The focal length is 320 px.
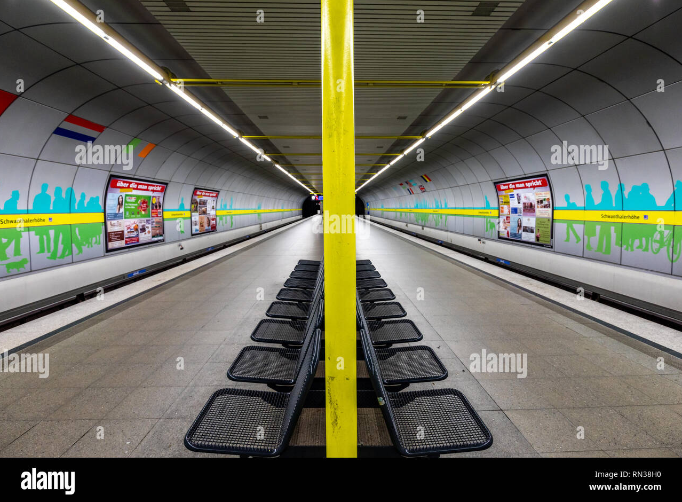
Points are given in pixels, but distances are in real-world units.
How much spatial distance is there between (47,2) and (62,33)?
0.70 m

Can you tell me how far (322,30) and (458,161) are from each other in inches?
507

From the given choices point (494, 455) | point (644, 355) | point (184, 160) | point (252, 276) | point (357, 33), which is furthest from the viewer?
point (184, 160)

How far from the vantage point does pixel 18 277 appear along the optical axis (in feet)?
19.4

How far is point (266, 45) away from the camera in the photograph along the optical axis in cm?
524

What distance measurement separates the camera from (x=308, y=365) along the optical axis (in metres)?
2.47

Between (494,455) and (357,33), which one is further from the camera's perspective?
(357,33)

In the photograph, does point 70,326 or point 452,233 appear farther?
point 452,233

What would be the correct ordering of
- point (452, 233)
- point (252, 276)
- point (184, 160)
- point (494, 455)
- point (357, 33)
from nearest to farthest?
1. point (494, 455)
2. point (357, 33)
3. point (252, 276)
4. point (184, 160)
5. point (452, 233)

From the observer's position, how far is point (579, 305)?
6127 millimetres

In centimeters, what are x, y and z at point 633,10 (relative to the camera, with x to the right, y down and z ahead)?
(361, -296, 396)

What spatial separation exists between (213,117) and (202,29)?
3049 mm

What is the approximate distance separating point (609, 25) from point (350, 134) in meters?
4.83

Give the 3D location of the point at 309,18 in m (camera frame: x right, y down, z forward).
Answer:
(-0.45, -3.27, 4.52)

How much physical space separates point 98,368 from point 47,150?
16.8 ft

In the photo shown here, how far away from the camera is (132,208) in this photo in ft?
31.9

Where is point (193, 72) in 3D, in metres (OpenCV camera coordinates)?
(-3.10, -3.74, 6.76)

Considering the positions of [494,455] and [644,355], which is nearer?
[494,455]

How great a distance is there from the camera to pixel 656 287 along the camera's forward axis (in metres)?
5.80

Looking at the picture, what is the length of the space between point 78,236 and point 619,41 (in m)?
10.9

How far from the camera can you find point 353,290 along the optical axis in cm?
213

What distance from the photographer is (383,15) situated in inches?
176

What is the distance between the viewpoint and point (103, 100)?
6.54m
